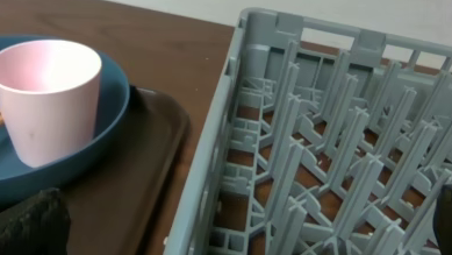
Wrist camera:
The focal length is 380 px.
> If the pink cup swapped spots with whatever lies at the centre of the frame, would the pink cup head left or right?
Right
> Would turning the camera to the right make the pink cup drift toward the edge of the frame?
Yes
